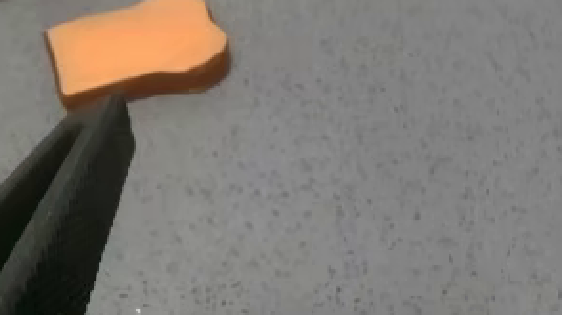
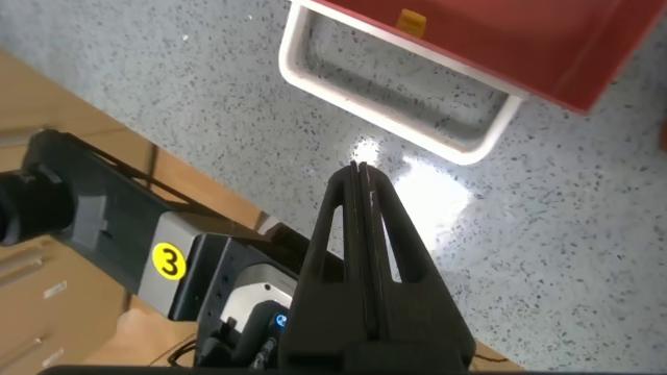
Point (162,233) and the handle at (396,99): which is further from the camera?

Point (162,233) is deeper.

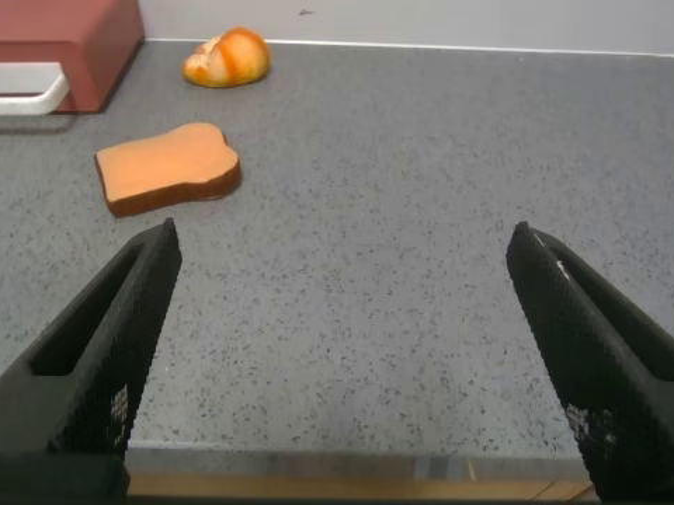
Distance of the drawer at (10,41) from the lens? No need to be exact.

42 cm, roughly.

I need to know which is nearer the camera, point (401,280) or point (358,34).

Point (401,280).

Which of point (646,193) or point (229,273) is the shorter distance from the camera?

I'd say point (229,273).

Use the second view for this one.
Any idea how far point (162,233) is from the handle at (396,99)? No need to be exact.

The distance is about 32 cm.

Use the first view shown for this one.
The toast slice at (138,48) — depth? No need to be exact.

Roughly 43 cm from the viewpoint.

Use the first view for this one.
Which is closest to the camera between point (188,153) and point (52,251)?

I'd say point (52,251).

